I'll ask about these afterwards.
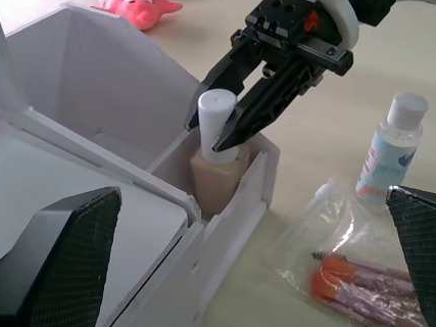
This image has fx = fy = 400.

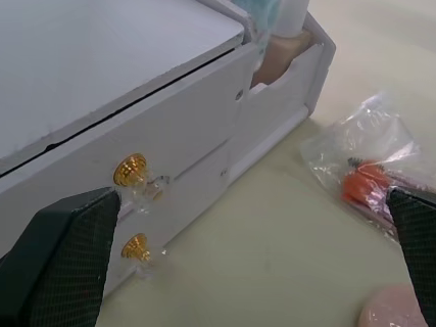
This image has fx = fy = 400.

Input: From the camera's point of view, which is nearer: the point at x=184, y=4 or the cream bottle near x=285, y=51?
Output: point at x=184, y=4
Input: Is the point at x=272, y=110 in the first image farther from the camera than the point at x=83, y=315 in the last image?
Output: yes
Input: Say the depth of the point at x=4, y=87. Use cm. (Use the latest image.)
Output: 12.5
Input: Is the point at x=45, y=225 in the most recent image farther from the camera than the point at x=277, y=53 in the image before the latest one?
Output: no
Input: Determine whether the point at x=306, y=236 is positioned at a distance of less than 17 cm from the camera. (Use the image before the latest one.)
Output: no
